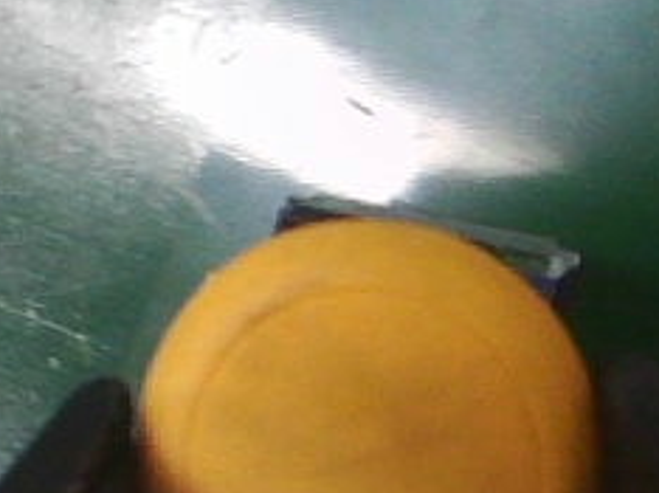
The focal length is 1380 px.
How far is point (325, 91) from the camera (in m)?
0.228
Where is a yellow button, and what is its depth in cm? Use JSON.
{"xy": [370, 452], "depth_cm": 10.2}
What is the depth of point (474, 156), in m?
0.224
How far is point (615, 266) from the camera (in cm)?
22.1
